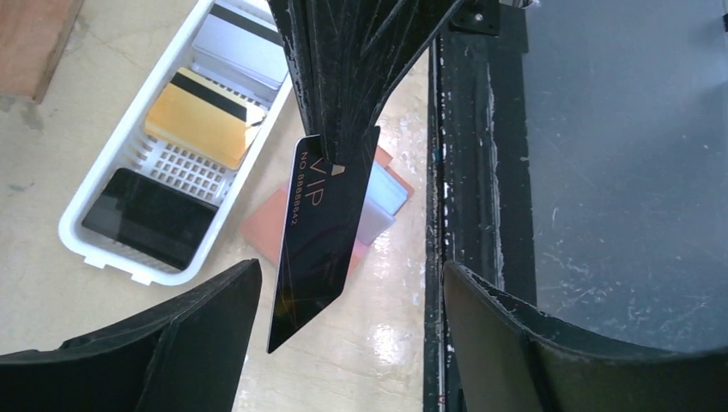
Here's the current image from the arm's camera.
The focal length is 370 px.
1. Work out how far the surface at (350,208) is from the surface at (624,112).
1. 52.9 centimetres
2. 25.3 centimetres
1
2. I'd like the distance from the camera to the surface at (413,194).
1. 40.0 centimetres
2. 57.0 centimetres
1
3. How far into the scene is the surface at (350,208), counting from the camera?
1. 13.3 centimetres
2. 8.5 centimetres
1
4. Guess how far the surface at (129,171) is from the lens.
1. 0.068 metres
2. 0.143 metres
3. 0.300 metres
3
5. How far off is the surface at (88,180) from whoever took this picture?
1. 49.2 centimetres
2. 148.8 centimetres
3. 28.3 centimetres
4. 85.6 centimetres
3
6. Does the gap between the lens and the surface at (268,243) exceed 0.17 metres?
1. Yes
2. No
1
